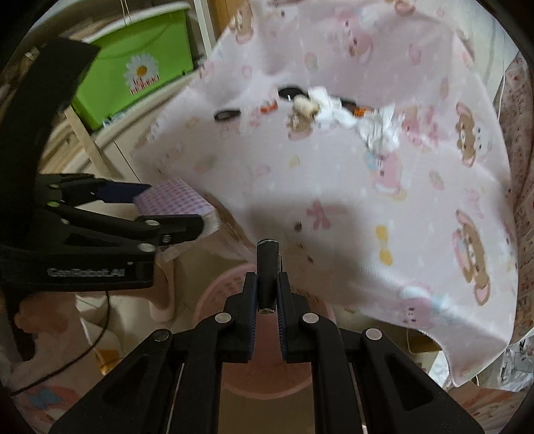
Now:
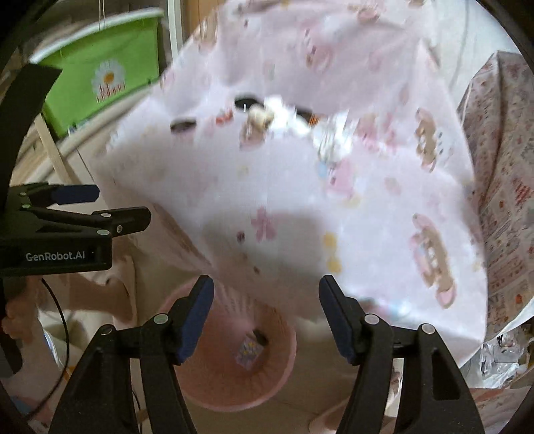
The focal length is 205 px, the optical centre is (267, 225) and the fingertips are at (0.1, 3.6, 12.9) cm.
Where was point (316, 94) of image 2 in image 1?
[360, 86]
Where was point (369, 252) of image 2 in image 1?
[416, 246]
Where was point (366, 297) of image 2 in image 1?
[412, 289]
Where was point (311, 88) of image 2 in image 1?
[354, 79]
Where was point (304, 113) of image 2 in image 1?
[349, 105]
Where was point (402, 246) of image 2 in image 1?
[445, 241]
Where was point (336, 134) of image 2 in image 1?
[384, 126]
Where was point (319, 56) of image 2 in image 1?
[361, 47]
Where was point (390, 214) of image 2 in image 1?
[434, 209]
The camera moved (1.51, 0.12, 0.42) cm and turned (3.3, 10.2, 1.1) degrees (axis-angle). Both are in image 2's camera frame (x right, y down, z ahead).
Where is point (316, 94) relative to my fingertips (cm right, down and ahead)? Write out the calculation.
Same point in image 1: (360, 86)
Lens distortion: too large to triangulate
Estimated depth ≈ 23.3 cm
Right of the camera ≈ 6.7 cm
Down from the camera ≈ -17.8 cm
From the fingertips = (right, down, depth) − fingertips = (6.7, -17.8, 23.3) − (0.1, 3.6, 12.9) = (6.6, -21.4, 10.4) cm
Is that point where the fingertips would close? no
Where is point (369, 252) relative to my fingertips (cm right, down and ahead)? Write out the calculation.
Same point in image 1: (416, 246)
Lens distortion: too large to triangulate
Estimated depth ≈ 14.6 cm
Right of the camera ≈ 8.0 cm
Down from the camera ≈ 2.2 cm
From the fingertips = (right, down, depth) − fingertips = (8.0, 2.2, 14.6) − (0.1, 3.6, 12.9) = (7.9, -1.4, 1.7) cm
Is that point where the fingertips would close? no
